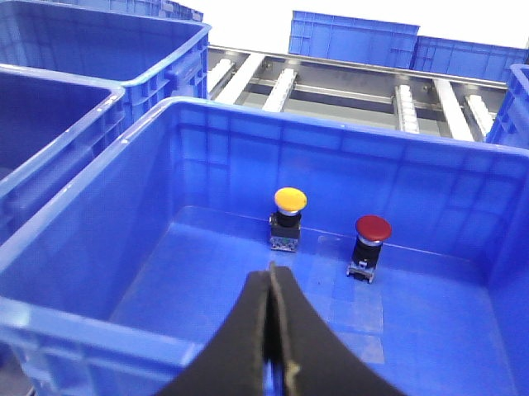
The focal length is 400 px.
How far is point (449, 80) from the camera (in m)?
0.944
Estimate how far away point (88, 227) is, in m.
0.334
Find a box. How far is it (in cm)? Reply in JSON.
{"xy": [135, 261], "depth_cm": 43.3}
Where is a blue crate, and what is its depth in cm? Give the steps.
Position in the image: (318, 35)
Edge pixels: (291, 32), (413, 47)
Span in pixels = √((413 - 291)² + (47 - 32)²) = 123 px
Actual span ≈ 33.6 cm
Depth = focal length × actual span / span in pixels = 400 × 33.6 / 123 = 109.3 cm
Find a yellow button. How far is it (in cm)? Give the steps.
Position in the image: (291, 200)
Edge pixels: (274, 199), (307, 199)
Span in pixels = 307 - 274 = 33 px
Actual span ≈ 3.6 cm
Depth = focal length × actual span / span in pixels = 400 × 3.6 / 33 = 43.6 cm
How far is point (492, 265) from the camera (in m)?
0.456
